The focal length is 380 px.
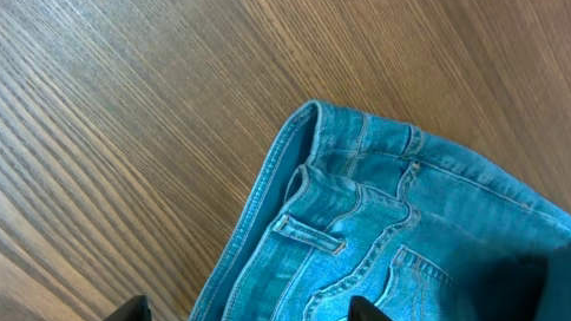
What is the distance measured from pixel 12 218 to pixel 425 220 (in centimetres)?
27.9

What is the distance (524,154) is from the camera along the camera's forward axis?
14.17 inches

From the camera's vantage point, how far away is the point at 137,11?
0.720 feet

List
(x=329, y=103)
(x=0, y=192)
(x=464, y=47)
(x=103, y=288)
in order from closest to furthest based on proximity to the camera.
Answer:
(x=0, y=192) → (x=103, y=288) → (x=329, y=103) → (x=464, y=47)

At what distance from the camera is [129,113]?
0.226m

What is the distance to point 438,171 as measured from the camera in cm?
30.4

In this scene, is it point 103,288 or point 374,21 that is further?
point 374,21

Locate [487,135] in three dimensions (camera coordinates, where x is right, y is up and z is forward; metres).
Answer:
(0.170, 0.021, 0.339)

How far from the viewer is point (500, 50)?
0.328 meters

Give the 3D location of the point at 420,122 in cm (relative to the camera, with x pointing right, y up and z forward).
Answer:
(10.4, 2.9, 31.0)

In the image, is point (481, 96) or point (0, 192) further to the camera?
point (481, 96)

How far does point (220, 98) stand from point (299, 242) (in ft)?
0.342

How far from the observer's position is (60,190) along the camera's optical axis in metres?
0.218

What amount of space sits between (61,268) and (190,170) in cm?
10.1

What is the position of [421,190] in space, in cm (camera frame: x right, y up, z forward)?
(10.3, -2.3, 30.0)

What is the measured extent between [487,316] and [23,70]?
0.375 metres

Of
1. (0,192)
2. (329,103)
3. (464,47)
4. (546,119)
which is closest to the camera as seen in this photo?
(0,192)

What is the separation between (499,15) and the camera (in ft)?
1.054

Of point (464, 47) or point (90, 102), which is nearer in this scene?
point (90, 102)

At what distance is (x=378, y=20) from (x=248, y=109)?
0.372 feet

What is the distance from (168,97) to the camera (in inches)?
9.20

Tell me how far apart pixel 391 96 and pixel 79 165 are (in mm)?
221

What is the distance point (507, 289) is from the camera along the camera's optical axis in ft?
1.058
